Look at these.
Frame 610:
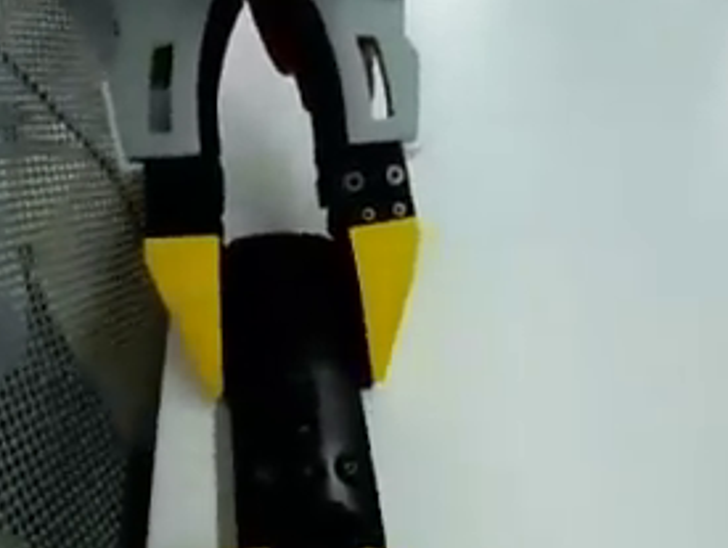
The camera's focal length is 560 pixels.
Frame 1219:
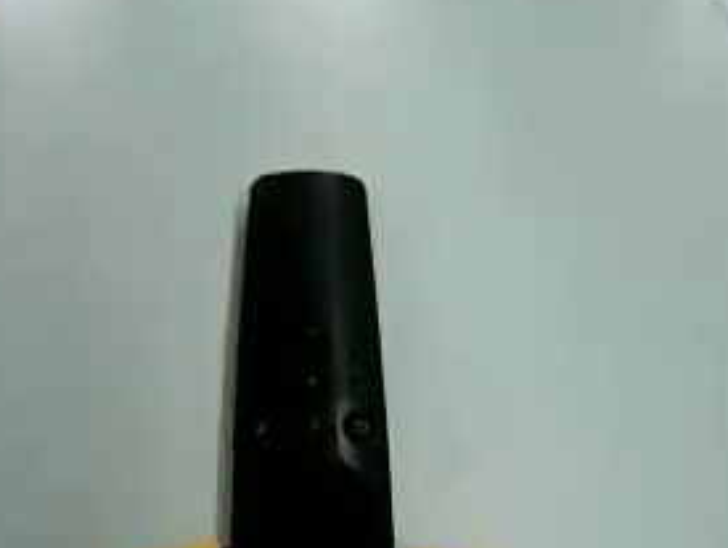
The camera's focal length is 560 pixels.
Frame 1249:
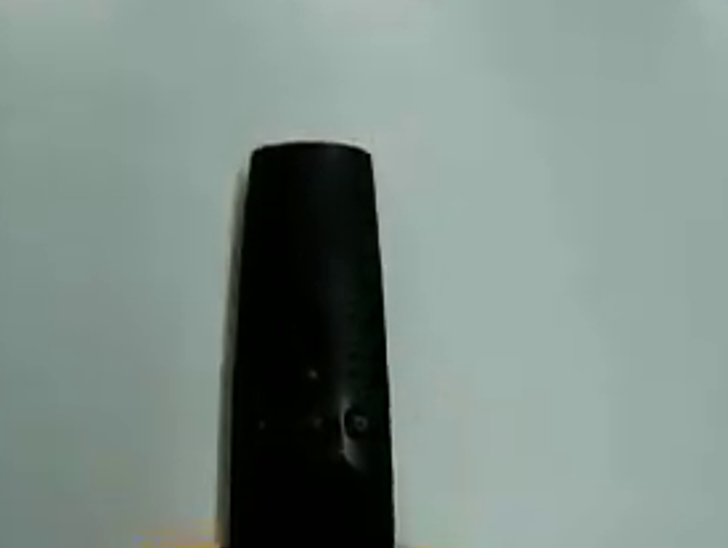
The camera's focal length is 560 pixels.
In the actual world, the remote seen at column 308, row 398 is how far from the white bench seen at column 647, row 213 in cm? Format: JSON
{"result_cm": 14.2}
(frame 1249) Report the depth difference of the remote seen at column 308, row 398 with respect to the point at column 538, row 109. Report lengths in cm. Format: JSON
{"result_cm": -8.1}
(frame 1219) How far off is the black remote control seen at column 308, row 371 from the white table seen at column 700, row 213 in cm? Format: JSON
{"result_cm": 18.2}
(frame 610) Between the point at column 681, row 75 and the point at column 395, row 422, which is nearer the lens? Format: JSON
{"result": "point at column 395, row 422"}
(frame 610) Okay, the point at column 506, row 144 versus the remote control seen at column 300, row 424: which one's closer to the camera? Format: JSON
{"result": "remote control seen at column 300, row 424"}
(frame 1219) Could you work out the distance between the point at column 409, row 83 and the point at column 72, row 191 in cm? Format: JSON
{"result_cm": 14.3}
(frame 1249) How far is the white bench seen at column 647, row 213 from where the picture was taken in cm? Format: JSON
{"result_cm": 18.7}
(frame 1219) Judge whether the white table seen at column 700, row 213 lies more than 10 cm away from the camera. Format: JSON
{"result": true}
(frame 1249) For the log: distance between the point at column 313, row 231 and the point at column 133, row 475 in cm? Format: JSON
{"result_cm": 7.8}
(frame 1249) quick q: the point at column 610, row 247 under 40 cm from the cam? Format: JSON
{"result": true}
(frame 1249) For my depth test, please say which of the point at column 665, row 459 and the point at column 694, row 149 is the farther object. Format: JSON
{"result": "point at column 694, row 149"}
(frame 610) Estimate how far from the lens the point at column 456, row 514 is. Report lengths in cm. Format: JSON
{"result_cm": 14.5}
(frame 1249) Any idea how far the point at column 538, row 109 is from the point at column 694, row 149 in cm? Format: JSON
{"result_cm": 7.7}
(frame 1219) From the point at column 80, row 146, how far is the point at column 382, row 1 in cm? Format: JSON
{"result_cm": 17.4}
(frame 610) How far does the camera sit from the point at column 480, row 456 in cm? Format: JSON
{"result_cm": 15.7}
